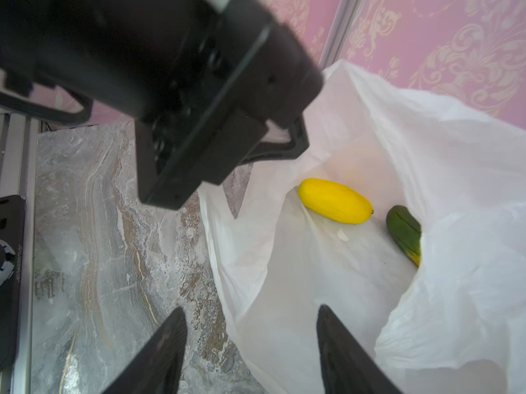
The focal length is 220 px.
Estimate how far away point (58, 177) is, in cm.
33.5
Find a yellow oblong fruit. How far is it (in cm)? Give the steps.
Pixel: (330, 199)
Edges: (328, 217), (341, 185)
Span in pixels = √((341 - 328)² + (217 - 185)²) = 35 px
Real span ≈ 5.1 cm
Distance = focal length · real span / span in pixels = 220 · 5.1 / 35 = 32.1 cm
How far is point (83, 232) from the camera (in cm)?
28.9
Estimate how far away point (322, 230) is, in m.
0.352
